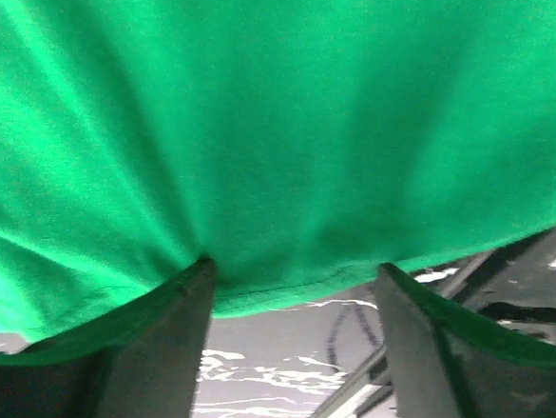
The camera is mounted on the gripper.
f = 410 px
The estimated depth of point [92, 29] from the camera is 9.6 centimeters.
The estimated depth of point [457, 188] from the camera is 13.1 centimeters.
The estimated depth of point [367, 105] from the camera is 11.1 centimeters.
